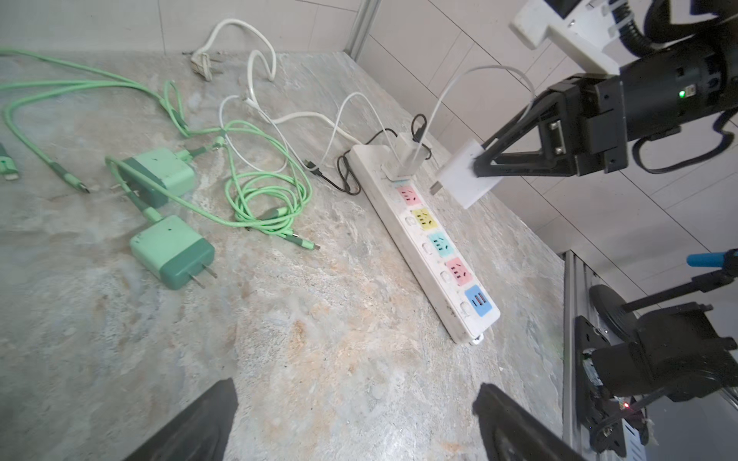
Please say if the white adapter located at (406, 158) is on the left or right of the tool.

right

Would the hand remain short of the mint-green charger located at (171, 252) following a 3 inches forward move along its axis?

yes

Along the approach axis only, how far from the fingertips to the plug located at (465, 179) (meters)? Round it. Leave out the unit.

0.21

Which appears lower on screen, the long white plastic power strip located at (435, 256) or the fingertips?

the fingertips

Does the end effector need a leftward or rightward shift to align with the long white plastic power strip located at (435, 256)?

right

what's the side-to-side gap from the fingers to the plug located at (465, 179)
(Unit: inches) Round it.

right: 5

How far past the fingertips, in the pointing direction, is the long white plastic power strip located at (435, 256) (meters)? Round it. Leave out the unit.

0.24

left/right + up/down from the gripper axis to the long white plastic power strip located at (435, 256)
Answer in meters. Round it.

right: 0.11, then down: 0.08

